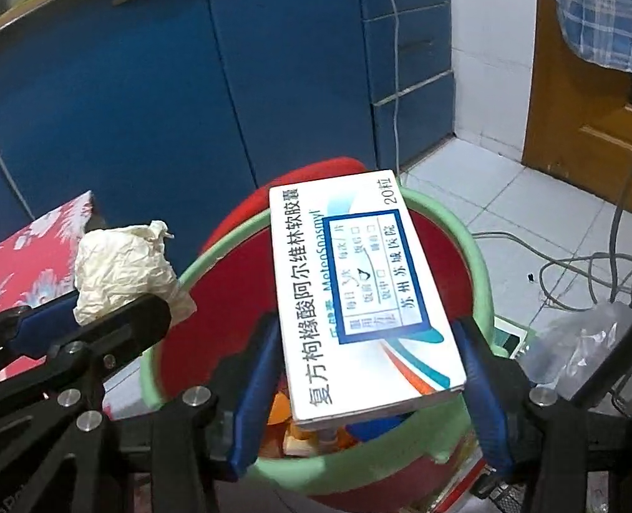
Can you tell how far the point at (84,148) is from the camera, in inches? 22.0 in
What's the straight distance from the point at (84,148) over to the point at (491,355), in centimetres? 68.4 cm
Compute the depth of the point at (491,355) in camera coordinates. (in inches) 3.5 in
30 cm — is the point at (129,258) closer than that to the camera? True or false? true
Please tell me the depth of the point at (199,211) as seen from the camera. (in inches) 30.7 in
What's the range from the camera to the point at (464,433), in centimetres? 16.4 cm
